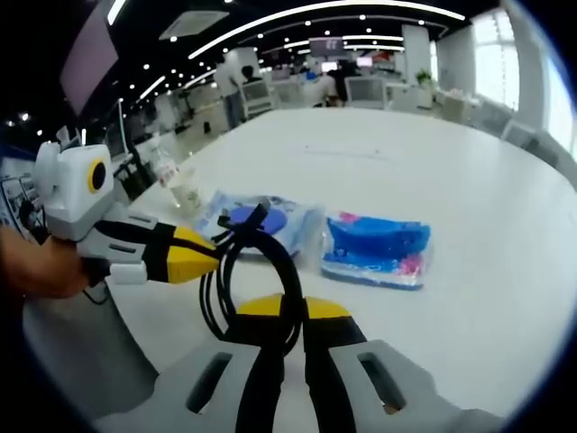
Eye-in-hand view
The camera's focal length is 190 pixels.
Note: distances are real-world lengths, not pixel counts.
The direct distance between point 184,207 and point 390,340 works out to 41.0 centimeters.
Relative to the camera, point 390,340 sits at a depth of 14.3 centimeters.
The estimated depth of point 230,103 from the camera is 305.2 centimeters.
